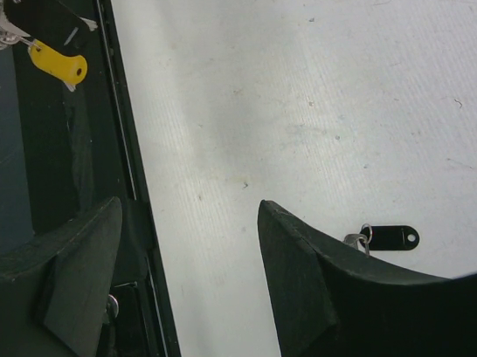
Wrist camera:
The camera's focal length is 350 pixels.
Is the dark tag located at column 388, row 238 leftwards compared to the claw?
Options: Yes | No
No
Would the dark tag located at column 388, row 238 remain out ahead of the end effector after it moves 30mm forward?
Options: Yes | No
Yes
